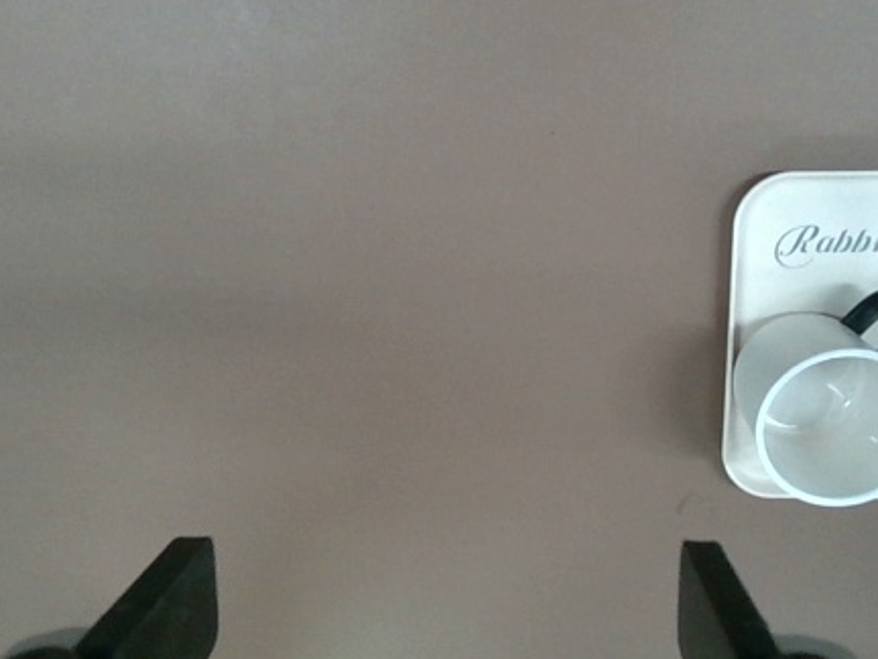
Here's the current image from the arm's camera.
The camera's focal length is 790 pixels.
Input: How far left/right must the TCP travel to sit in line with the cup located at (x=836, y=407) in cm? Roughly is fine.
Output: right: 23
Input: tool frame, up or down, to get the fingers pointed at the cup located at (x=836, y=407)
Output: down
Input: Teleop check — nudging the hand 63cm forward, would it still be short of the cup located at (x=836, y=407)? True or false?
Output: False.
